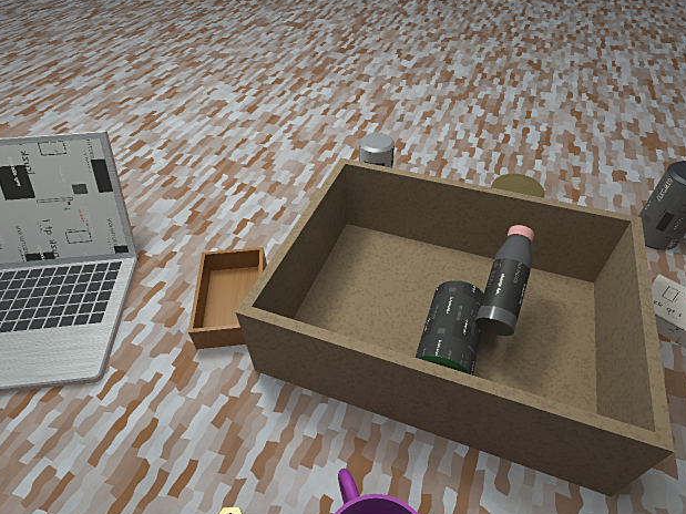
Between the bottle at 507,284 and point 41,208, the nearer to the camera turns out to be the bottle at 507,284.
Between point 434,195 and the can at 452,327, the more distant from the lens is point 434,195.
Measured in 3D, the distance from the can at 452,327 to the bottle at 507,284 is 79 mm.
In this photo, of the tray at 223,295 and point 531,75, the one closer to the camera is the tray at 223,295.
Point 628,480 appears at a camera distance of 396 mm.
The z-distance from the camera to point 10,315 is 587 mm.
The range from the camera to point 7,318 is 583 mm.
From where the picture was taken, point 54,356 is about 542 mm away.
